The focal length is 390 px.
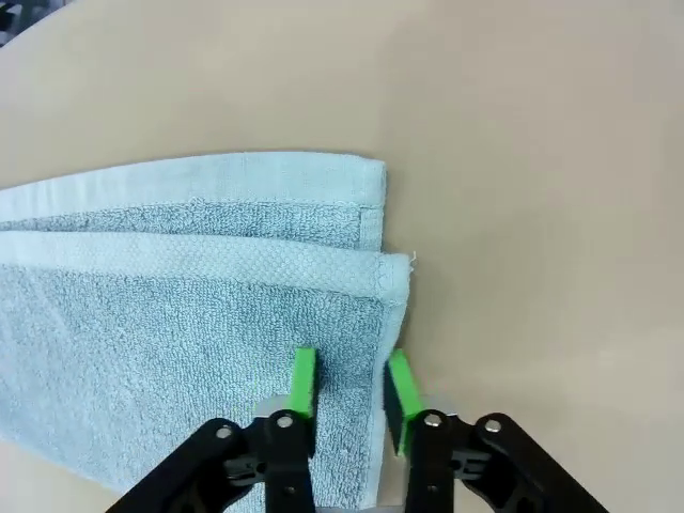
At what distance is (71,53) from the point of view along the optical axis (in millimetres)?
138

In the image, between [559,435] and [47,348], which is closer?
[559,435]

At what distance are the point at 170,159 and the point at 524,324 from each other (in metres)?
0.16

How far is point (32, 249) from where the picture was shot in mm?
160

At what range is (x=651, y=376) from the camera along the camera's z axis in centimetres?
14.3

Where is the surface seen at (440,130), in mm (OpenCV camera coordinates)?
(35, -48, 131)

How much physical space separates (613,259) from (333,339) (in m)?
0.12

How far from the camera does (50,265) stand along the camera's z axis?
0.16 m

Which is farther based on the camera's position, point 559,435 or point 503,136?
point 559,435

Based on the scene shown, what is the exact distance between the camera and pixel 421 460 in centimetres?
8.3

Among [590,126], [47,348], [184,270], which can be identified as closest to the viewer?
[590,126]

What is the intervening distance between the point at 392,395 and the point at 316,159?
8.6cm

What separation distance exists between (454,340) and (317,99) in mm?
107

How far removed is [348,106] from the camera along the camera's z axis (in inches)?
5.21

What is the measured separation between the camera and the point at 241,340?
0.522 feet

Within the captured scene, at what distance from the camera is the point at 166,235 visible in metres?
0.15

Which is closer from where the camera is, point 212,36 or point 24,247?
point 212,36

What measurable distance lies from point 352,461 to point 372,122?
0.476 ft

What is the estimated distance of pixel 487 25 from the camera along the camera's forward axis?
0.388 ft

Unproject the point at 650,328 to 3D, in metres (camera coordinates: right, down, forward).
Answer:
(0.142, 0.029, 0.138)

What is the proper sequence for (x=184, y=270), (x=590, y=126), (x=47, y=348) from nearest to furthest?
(x=590, y=126)
(x=184, y=270)
(x=47, y=348)

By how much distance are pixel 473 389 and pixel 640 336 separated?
0.278 ft

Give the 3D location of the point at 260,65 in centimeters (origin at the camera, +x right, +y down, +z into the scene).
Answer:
(-3.2, -7.6, 13.2)
